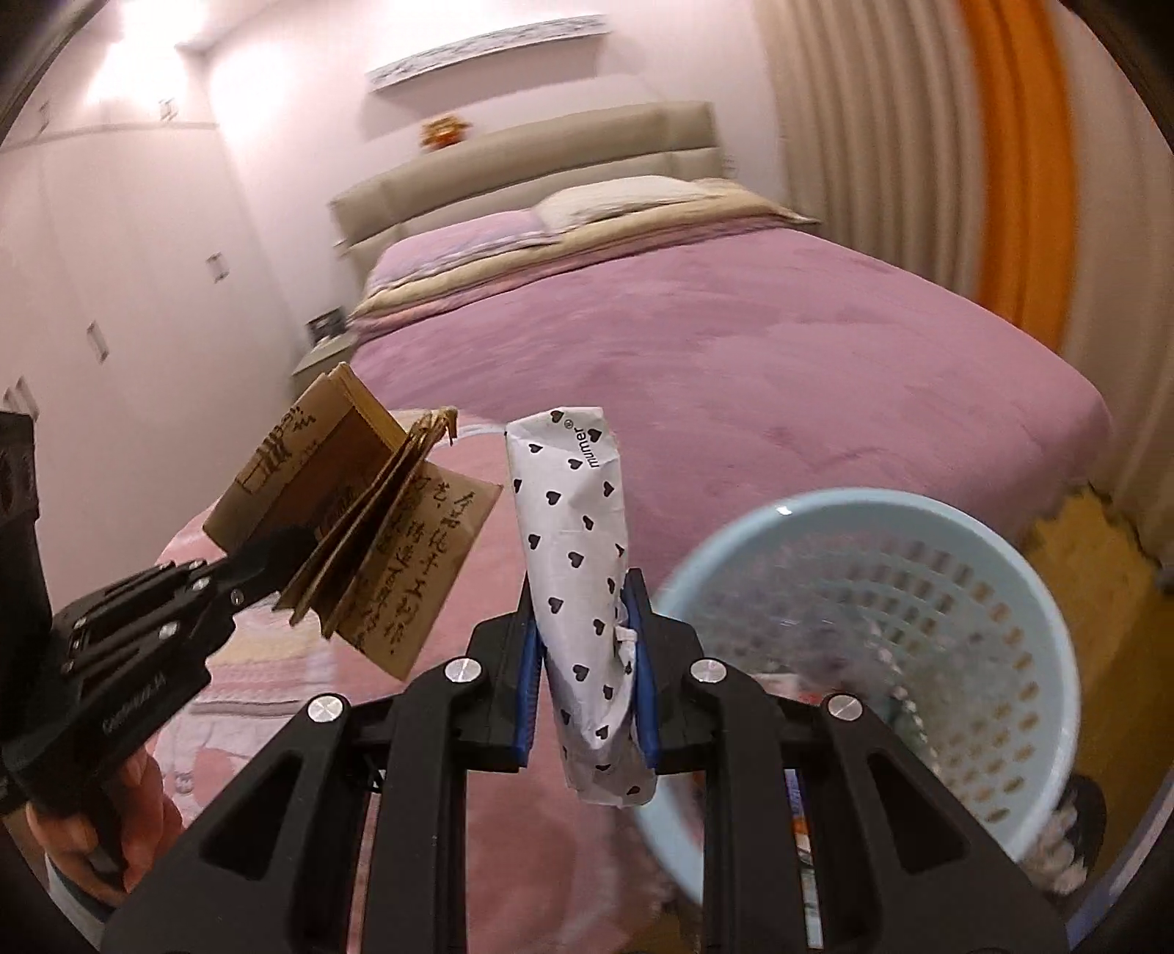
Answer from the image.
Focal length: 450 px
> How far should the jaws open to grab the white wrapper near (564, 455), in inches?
About 0.8 in.
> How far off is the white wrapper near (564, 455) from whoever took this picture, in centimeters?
About 11.3 cm.
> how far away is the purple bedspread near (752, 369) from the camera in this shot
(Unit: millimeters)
About 722 mm.
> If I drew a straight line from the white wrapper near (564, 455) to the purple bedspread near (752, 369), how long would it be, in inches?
About 27.4 in.
